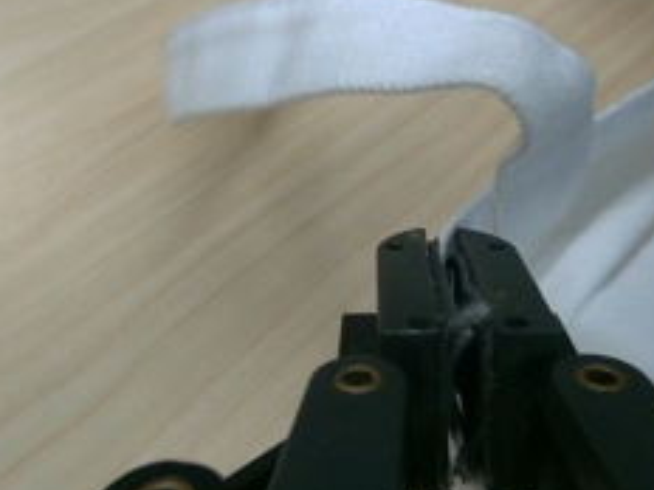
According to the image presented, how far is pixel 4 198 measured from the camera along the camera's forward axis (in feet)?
0.652

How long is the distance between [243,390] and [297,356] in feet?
0.054

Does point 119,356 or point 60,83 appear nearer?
point 119,356

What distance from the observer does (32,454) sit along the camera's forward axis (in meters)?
0.159

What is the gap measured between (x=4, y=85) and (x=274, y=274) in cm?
12.3

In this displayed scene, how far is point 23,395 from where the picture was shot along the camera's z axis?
0.167 m

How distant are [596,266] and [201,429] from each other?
11.9 cm

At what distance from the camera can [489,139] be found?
20.7cm

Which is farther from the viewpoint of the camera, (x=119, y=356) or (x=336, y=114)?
(x=336, y=114)

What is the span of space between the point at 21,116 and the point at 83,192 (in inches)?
1.62

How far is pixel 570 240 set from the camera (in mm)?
176

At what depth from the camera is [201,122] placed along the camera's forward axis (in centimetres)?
21.3

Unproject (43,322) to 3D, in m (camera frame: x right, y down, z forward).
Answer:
(-0.077, 0.021, 0.177)

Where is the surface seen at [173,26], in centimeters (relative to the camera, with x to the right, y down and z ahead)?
(-5.8, -8.3, 23.8)

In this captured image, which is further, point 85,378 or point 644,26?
point 644,26

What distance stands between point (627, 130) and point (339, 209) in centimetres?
9.4

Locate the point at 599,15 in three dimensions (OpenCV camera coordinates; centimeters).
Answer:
(11.2, -9.5, 24.1)

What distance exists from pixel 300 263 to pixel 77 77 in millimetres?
110

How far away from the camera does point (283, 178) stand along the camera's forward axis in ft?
0.658

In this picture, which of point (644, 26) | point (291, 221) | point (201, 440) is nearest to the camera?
point (201, 440)

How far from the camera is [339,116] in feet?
0.700

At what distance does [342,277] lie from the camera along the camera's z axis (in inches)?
7.15

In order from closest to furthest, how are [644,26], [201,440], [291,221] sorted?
[201,440]
[291,221]
[644,26]
